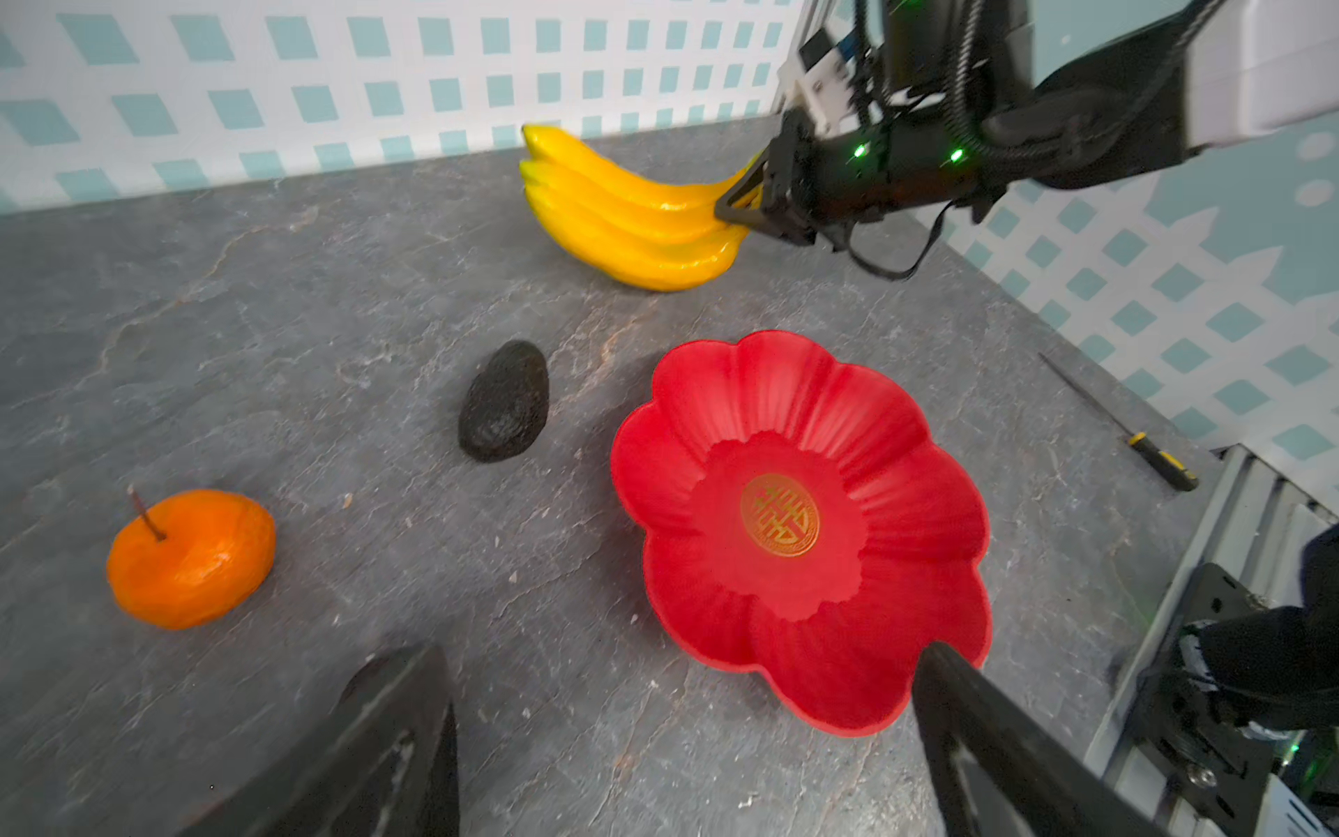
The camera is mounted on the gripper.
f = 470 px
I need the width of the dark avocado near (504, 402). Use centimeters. 5.1cm, roughly.
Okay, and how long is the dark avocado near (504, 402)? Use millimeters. It's about 85mm long.
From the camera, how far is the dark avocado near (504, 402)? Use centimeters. Roughly 29.4cm from the viewpoint.
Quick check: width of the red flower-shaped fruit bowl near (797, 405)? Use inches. It's about 9.6in across.
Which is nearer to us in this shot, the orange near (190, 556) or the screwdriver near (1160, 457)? The orange is closer.
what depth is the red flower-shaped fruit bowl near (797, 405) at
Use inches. Depth: 15.1in.
